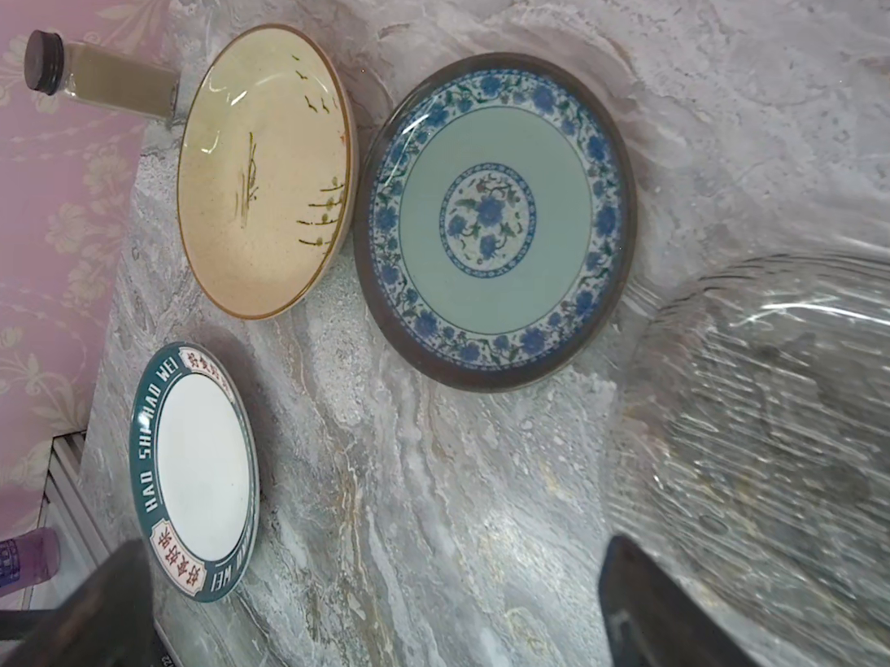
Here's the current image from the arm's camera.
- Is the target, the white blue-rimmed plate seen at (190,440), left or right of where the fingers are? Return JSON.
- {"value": "left"}
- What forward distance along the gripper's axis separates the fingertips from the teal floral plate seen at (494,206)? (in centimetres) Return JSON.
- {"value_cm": 19.2}
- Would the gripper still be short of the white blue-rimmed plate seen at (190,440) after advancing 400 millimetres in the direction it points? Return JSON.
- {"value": false}
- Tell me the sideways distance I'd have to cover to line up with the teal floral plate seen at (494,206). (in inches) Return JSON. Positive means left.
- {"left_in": -2.5}
